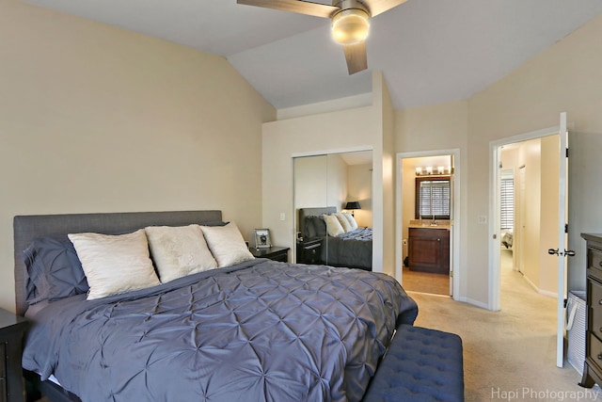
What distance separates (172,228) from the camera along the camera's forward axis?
267 centimetres

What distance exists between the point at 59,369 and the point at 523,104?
460 centimetres

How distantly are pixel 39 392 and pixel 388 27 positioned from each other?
4.35 meters

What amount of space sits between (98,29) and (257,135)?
2.22m

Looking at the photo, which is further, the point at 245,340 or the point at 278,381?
the point at 245,340

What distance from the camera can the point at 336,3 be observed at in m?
1.90

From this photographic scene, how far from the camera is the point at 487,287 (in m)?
3.77

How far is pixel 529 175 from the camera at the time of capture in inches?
201

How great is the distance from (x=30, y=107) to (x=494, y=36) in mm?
4205

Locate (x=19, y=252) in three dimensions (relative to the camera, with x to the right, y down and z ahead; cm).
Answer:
(-203, 37, 207)

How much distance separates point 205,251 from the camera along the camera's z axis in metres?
2.64

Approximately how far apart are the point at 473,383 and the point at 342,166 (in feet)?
8.80

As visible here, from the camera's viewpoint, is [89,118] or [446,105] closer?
[89,118]

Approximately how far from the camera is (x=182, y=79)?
3215 millimetres

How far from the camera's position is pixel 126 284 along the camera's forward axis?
1986 millimetres

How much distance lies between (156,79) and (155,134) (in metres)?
0.56

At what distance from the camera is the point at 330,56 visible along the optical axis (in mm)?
3523

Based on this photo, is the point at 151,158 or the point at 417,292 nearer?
the point at 151,158

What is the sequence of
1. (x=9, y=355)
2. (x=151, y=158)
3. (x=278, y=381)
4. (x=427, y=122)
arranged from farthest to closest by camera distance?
1. (x=427, y=122)
2. (x=151, y=158)
3. (x=9, y=355)
4. (x=278, y=381)

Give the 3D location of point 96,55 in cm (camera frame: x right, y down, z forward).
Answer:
(-178, -127, 251)

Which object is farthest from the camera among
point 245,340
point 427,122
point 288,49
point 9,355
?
point 427,122

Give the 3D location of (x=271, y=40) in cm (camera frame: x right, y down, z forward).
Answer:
(-35, -188, 339)

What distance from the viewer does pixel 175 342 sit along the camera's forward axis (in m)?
1.29
